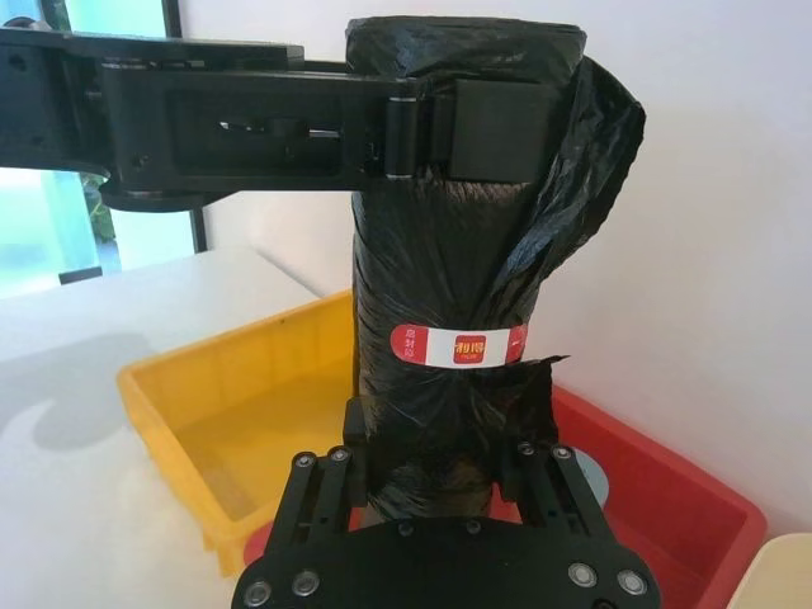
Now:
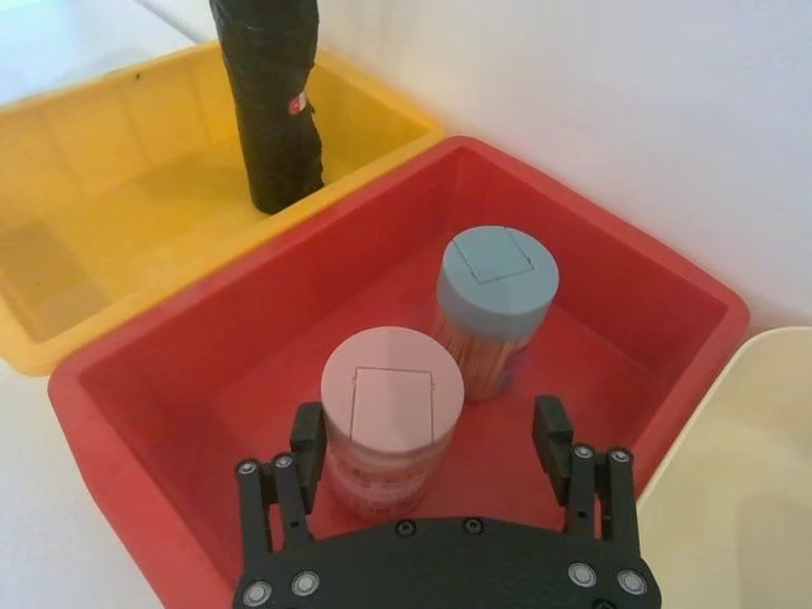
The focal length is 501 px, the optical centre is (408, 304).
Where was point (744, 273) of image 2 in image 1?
[755, 486]
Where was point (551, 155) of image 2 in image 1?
[589, 387]
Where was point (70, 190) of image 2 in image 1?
[219, 399]
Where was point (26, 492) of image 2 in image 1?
out of view
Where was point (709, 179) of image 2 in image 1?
[712, 411]
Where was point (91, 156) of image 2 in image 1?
[240, 375]
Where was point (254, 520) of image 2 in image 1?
on the gripper
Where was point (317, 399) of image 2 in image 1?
hidden
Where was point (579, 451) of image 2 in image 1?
on the gripper
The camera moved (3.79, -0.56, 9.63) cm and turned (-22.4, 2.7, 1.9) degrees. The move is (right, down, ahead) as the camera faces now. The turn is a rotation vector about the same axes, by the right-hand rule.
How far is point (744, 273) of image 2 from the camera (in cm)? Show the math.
Same point in image 1: (755, 486)
Lens distortion: small
Without the rotation = (755, 486) rotated by (22.4, -2.7, -1.9) degrees = (706, 270)
Disparity in x = 706 − 744 = -38 px
Pixels from centre = 706 − 408 = 298 px
Depth = (focal length × move right − pixels from centre × move ahead) ÷ disparity = (501 × 3.79 − 298 × 9.63) ÷ (-38) = (1898.79 − 2869.74) ÷ (-38) = -970.95 ÷ (-38) = 25.6 cm
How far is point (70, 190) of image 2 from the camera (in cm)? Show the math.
Same point in image 1: (219, 399)
Lens distortion: small
Without the rotation = (219, 399) rotated by (22.4, -2.7, -1.9) degrees = (191, 207)
Disparity in x = 191 − 70 = 121 px
Pixels from centre = 191 − 408 = -217 px
Depth = (focal length × move right − pixels from centre × move ahead) ÷ disparity = (501 × 3.79 − (-217) × 9.63) ÷ 121 = (1898.79 − (-2089.71)) ÷ 121 = 3988.5 ÷ 121 = 33.0 cm
